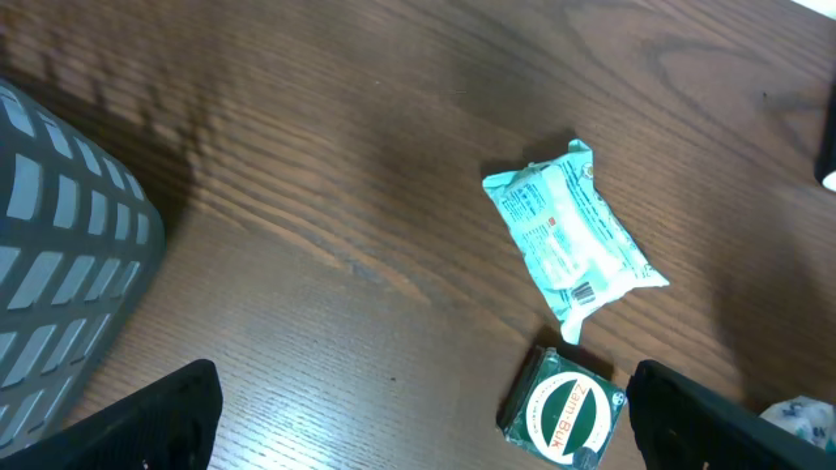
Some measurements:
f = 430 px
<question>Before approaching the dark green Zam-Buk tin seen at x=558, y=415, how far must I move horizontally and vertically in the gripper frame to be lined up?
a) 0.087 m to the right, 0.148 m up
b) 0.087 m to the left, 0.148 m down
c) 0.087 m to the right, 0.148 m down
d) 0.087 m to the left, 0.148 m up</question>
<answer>c) 0.087 m to the right, 0.148 m down</answer>
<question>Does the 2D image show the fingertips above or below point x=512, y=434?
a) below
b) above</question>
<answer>b) above</answer>
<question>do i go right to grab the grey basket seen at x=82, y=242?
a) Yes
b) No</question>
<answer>b) No</answer>
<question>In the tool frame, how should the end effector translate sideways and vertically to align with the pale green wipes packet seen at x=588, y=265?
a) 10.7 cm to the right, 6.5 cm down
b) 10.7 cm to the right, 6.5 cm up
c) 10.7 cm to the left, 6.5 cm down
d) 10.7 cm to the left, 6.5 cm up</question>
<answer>a) 10.7 cm to the right, 6.5 cm down</answer>
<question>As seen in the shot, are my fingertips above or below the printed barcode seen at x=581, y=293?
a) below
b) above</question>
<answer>a) below</answer>
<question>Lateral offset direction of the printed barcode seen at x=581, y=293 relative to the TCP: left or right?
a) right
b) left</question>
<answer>a) right</answer>
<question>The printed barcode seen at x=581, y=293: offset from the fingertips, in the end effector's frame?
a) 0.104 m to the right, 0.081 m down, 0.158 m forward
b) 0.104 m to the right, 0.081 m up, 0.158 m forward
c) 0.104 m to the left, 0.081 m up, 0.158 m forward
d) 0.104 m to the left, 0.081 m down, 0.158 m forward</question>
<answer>a) 0.104 m to the right, 0.081 m down, 0.158 m forward</answer>
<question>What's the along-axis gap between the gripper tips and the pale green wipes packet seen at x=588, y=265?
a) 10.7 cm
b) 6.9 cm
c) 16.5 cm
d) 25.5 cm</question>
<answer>c) 16.5 cm</answer>
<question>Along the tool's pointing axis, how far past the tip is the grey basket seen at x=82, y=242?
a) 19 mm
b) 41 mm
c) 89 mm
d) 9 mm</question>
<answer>c) 89 mm</answer>
